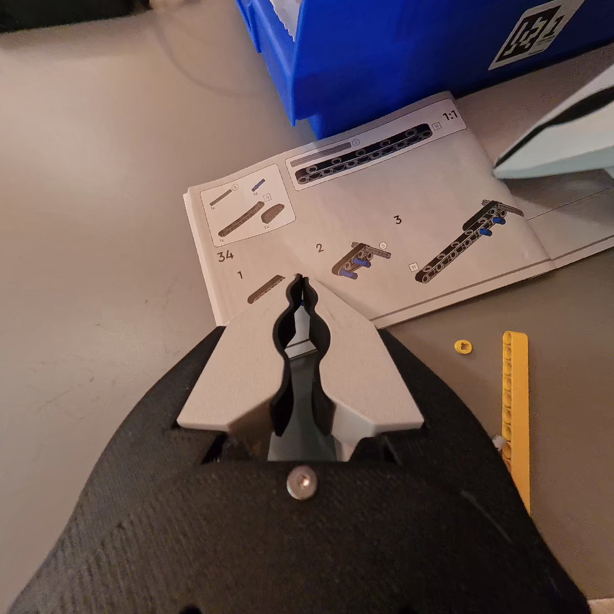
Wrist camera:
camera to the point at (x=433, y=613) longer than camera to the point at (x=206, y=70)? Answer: Nope.
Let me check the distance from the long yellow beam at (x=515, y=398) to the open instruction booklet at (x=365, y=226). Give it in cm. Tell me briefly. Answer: About 12.1 centimetres, straight-line.
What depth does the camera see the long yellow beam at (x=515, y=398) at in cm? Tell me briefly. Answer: The depth is 13.0 centimetres.
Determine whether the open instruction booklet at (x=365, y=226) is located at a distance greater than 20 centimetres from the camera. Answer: Nope.
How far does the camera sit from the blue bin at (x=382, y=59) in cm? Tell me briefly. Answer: It's about 13.0 centimetres away.
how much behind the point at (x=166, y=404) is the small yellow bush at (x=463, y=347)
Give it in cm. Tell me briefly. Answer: Roughly 7.4 centimetres.
